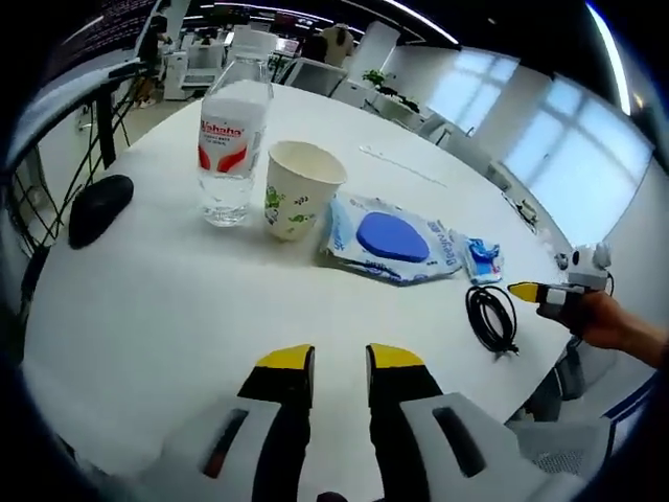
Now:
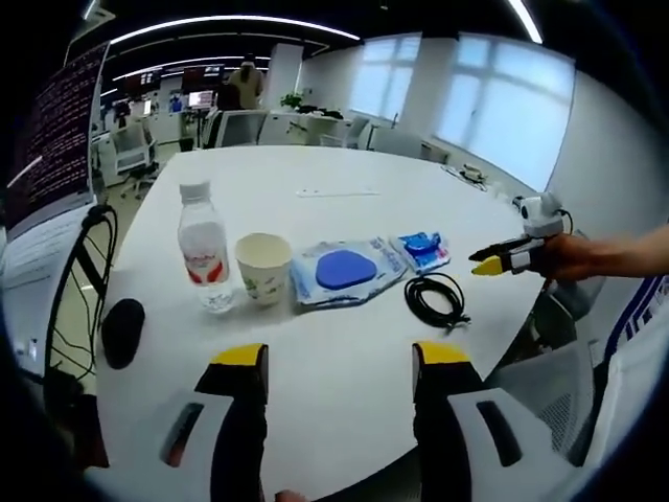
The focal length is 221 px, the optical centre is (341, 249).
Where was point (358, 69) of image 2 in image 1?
[447, 72]
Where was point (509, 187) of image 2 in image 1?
[556, 241]
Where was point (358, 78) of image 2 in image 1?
[444, 81]
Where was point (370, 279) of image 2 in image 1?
[419, 262]
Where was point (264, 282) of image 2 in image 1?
[292, 202]
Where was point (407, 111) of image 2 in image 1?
[483, 129]
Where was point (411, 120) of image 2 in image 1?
[484, 139]
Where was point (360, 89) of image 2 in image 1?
[443, 91]
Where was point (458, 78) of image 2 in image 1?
[541, 117]
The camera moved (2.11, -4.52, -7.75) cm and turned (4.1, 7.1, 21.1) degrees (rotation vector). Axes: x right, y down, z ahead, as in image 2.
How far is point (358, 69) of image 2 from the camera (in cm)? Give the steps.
In image 1: (447, 72)
Lens distortion: too large to triangulate
Depth by eye: about 344.4 cm
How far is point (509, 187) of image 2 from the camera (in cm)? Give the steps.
In image 1: (556, 241)
Lens distortion: too large to triangulate
Depth by eye: about 189.1 cm
